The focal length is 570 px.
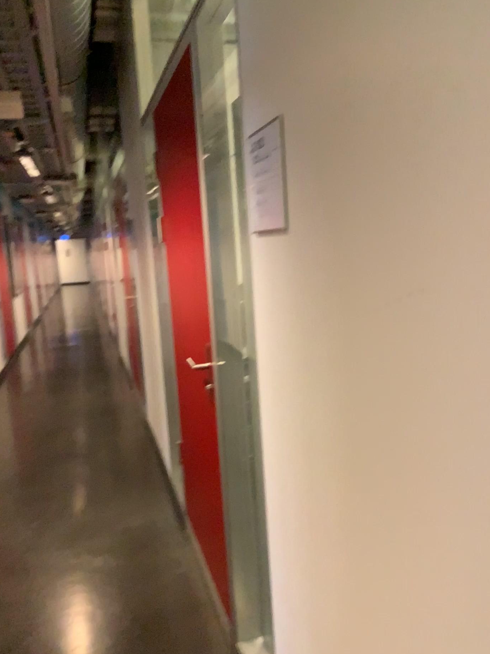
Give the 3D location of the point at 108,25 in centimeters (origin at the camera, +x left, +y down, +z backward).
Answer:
(95, -210, -397)

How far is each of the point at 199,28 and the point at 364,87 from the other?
3.89 feet

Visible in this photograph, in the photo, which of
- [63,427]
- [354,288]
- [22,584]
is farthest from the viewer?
[63,427]

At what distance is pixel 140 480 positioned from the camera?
3689 millimetres

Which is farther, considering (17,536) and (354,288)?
(17,536)

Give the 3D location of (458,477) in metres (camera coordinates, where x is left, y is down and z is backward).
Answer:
(-0.24, 0.17, -0.65)

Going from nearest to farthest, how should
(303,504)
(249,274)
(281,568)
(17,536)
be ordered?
(303,504), (281,568), (249,274), (17,536)

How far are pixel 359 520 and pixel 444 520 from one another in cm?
26

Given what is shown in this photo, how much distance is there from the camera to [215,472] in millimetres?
2114

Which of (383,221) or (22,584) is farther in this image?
(22,584)

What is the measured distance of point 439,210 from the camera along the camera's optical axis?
0.64 m

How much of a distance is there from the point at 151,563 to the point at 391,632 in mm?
2061

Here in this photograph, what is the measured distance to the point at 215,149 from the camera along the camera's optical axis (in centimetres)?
177

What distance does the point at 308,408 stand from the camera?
1.11 metres

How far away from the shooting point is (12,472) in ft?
12.9

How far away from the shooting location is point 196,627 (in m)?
2.24

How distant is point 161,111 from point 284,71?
4.88ft

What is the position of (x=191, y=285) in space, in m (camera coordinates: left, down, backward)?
(0.21, -0.16, -2.21)

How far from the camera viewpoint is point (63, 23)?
101 inches

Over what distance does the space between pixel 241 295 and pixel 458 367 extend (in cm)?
123

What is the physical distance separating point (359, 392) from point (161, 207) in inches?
80.0

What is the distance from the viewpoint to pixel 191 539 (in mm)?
2807
